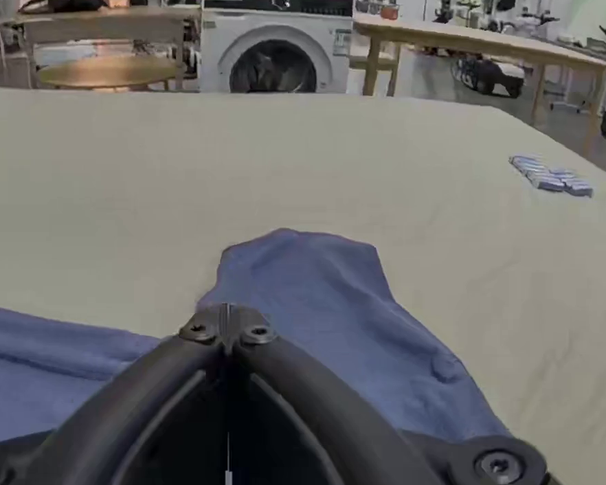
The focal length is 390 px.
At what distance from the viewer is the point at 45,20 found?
1.135 meters

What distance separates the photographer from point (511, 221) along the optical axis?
44.9cm

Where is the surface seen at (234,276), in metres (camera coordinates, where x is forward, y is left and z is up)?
(0.307, 0.053, -0.028)

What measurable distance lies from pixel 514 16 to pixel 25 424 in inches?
182.06

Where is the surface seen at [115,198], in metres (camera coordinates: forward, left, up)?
(0.381, 0.198, 0.040)

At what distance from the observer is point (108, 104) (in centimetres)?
65.6

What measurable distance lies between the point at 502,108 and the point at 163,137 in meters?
3.996

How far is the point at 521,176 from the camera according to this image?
573mm

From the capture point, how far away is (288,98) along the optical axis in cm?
81.6

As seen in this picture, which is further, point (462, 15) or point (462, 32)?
point (462, 15)

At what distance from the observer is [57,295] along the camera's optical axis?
257 millimetres

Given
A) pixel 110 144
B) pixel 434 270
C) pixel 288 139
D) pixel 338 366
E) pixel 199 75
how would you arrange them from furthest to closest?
pixel 199 75
pixel 288 139
pixel 110 144
pixel 434 270
pixel 338 366

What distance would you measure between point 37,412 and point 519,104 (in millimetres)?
4506

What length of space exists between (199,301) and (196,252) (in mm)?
63

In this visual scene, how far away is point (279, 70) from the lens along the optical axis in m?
1.376

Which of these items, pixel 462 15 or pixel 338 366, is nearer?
pixel 338 366

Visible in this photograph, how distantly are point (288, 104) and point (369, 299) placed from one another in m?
0.581

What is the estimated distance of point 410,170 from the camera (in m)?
0.547

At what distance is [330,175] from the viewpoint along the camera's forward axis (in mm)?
500

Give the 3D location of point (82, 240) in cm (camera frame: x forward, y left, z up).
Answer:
(31.7, 19.6, -0.6)

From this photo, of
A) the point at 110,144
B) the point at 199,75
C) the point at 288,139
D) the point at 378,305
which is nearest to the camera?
the point at 378,305

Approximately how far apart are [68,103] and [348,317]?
681mm

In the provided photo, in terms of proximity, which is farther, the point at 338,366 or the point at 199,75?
the point at 199,75
